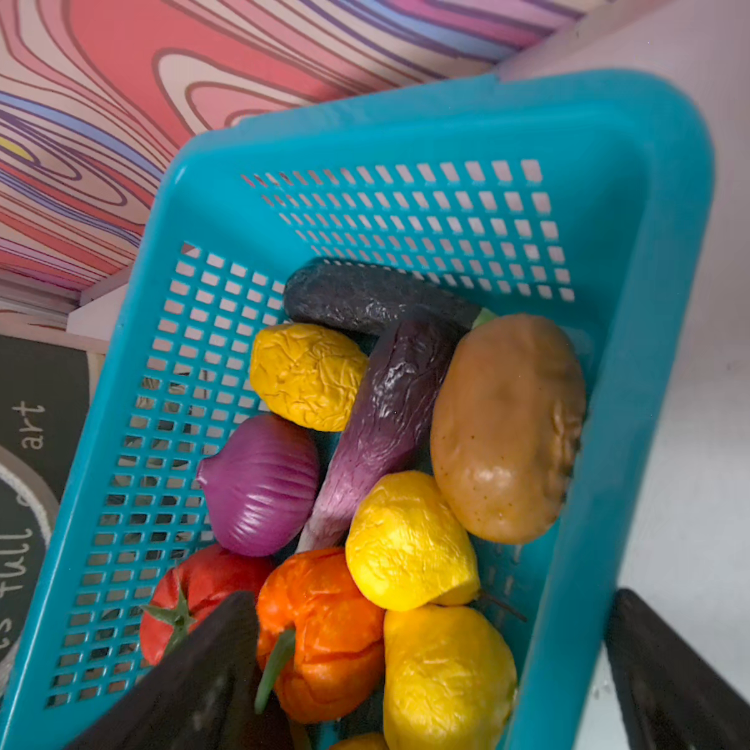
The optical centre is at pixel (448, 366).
<question>camera frame (x right, y down, z forward): where is the eggplant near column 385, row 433 relative to the fingertip point, in centimeters?</question>
<answer>(-2.0, -2.4, 10.2)</answer>
